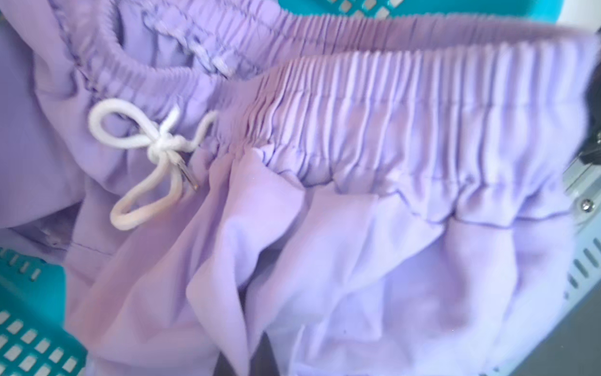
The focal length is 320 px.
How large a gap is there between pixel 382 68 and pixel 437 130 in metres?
0.020

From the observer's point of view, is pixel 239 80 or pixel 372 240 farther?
pixel 239 80

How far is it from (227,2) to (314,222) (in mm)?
109

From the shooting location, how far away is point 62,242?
0.582ft

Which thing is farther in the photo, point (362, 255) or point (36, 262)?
point (36, 262)

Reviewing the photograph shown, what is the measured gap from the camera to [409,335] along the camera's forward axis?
0.297 ft

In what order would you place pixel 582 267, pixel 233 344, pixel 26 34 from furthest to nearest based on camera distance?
pixel 582 267, pixel 26 34, pixel 233 344

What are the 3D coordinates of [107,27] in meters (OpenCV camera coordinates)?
(-0.083, -0.064, 0.122)

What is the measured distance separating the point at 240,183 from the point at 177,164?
47 millimetres

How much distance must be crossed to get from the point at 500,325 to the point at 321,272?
4.1cm

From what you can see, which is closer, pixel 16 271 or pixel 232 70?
pixel 232 70

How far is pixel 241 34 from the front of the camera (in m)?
0.139

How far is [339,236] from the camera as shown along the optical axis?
83mm

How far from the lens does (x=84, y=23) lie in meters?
0.122

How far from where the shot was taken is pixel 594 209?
0.987ft

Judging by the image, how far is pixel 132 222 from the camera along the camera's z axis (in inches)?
4.71

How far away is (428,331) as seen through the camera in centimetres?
8.8

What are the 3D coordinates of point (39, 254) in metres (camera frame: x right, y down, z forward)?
(-0.167, 0.041, 0.183)

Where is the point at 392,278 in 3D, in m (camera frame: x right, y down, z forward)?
(0.023, 0.022, 0.091)

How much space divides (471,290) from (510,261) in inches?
0.41

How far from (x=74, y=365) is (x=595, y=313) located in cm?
39.2

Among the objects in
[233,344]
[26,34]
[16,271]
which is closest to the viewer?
[233,344]

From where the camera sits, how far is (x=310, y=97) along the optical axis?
0.305 feet
